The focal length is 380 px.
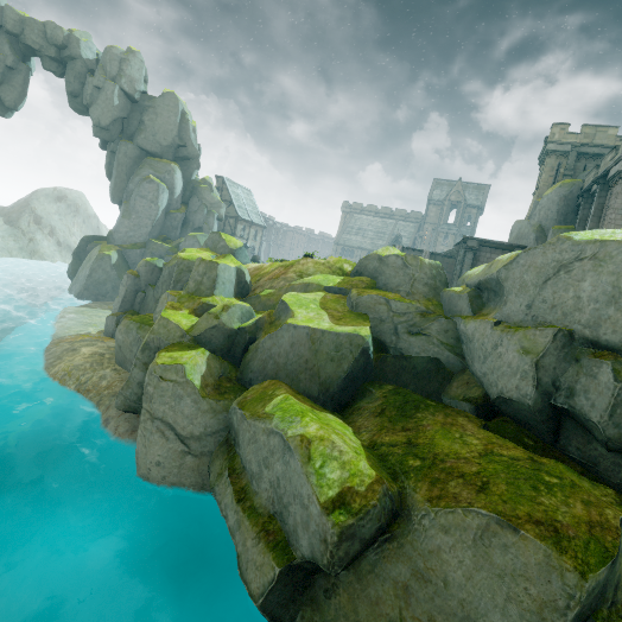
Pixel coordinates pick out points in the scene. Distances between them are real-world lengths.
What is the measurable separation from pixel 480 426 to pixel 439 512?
142 inches

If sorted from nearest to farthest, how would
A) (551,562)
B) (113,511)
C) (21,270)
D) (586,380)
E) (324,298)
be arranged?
(551,562), (586,380), (113,511), (324,298), (21,270)

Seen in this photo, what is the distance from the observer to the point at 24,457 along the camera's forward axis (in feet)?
55.6

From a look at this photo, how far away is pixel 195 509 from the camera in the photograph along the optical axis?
1354 centimetres

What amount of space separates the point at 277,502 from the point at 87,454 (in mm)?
9638

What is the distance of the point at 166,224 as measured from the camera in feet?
152

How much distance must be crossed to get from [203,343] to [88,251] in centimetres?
3707

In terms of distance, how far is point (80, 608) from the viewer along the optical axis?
10.7 meters

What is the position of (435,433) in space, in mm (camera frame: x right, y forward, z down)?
(3349, 10224, 3293)

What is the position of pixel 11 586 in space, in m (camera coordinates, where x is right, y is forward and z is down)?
(-8.39, 11.09, 7.72)

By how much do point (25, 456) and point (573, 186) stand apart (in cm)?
3600

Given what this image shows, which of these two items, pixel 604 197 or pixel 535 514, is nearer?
pixel 535 514

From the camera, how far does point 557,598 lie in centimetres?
631

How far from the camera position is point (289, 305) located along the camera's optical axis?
16075 millimetres

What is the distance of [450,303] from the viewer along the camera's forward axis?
15569 millimetres

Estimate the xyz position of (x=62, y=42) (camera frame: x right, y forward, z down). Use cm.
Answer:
(-2598, 3972, -2818)

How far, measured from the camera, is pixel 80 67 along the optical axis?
4093cm

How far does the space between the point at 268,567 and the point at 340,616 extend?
179 cm

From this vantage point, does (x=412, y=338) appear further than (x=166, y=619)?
Yes

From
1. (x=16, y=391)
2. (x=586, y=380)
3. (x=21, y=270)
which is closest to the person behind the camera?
(x=586, y=380)

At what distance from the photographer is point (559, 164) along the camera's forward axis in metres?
30.9

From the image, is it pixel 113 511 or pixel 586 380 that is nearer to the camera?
pixel 586 380

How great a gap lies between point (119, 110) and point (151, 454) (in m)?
43.4
